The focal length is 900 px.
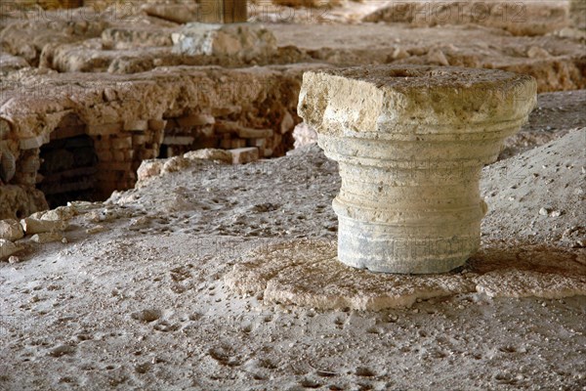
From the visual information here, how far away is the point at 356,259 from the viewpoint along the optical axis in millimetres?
4289

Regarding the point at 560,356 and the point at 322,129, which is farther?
the point at 322,129

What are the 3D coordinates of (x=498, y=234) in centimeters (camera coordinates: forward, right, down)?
(514, 118, 22)

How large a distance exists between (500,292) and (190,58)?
817 cm

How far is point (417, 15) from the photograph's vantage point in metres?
16.8

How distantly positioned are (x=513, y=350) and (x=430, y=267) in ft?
2.49

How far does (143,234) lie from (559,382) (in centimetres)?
340

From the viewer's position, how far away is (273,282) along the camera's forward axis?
4.09 meters

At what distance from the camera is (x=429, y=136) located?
12.9 feet

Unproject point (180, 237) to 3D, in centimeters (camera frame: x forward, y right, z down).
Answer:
(559, -70, 26)

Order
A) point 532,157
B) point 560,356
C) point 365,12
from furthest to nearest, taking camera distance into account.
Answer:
point 365,12, point 532,157, point 560,356

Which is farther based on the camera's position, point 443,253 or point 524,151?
point 524,151

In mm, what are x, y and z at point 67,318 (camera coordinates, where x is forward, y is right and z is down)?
(4297, -1078, 587)

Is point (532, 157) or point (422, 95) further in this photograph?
point (532, 157)

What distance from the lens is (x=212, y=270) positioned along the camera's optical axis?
4648mm

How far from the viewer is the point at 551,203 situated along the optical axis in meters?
5.23

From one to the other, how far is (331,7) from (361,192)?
14.6 meters

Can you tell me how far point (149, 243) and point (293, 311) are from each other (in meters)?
1.75

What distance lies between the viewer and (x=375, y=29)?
1527cm

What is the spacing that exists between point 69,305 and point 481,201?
6.89ft

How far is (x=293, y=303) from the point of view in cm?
395

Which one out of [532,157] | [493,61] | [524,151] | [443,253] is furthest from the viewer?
[493,61]

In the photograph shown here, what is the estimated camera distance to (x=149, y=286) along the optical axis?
4.57 metres
